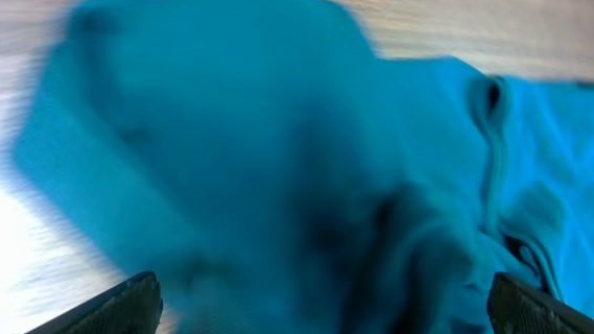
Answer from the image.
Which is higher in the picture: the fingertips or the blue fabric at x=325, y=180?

The blue fabric at x=325, y=180.

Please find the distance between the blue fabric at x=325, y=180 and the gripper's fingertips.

Roughly 6.8 centimeters.

